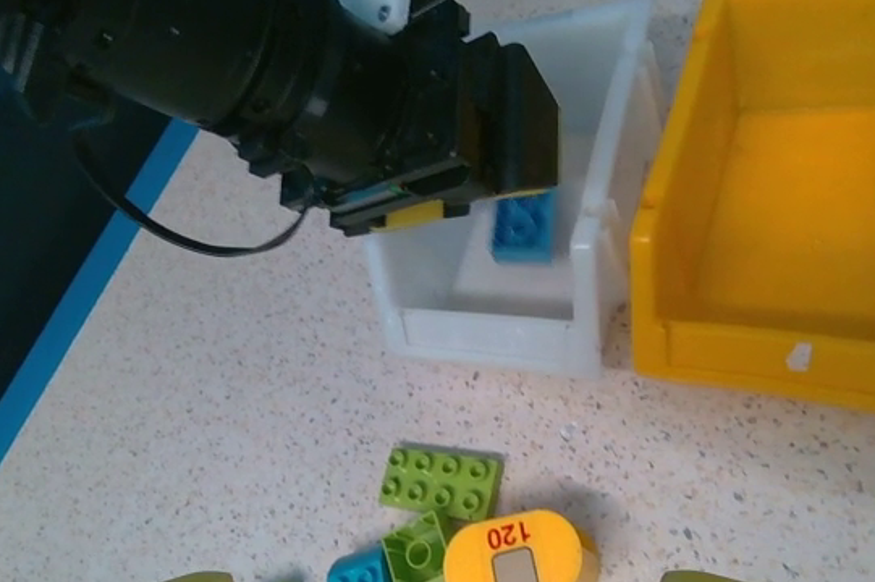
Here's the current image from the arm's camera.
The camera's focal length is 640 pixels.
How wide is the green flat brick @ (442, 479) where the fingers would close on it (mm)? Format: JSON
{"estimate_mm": 33}
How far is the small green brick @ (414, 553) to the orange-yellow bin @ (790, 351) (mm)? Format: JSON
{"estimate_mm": 187}
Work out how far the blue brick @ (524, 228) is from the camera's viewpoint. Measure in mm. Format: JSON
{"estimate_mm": 354}
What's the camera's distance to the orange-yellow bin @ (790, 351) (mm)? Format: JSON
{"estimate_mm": 243}
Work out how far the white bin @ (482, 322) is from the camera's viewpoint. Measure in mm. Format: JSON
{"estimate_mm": 310}
